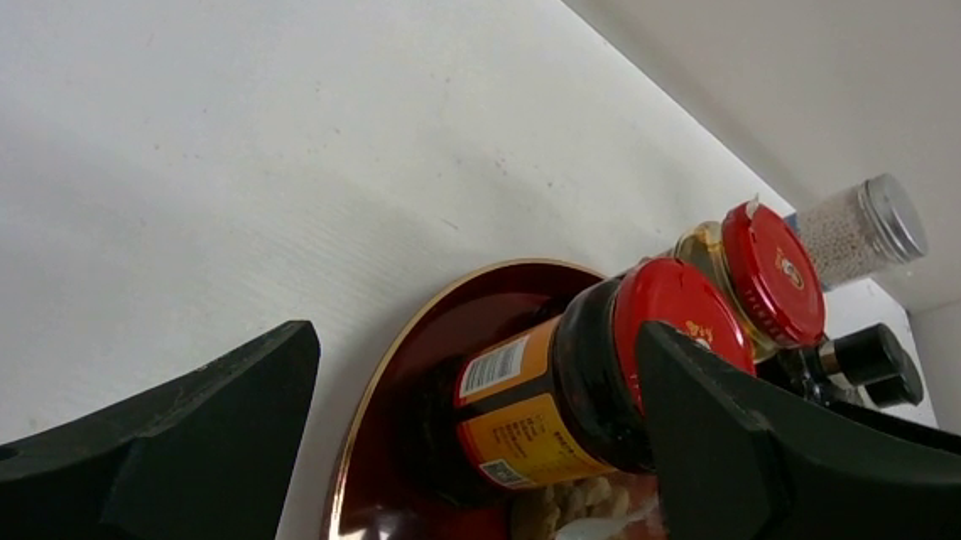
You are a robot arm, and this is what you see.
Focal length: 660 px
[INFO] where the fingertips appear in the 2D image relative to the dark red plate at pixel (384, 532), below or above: above
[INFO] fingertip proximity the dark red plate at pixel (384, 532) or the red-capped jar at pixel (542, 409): the red-capped jar
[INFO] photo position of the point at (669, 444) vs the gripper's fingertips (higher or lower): lower
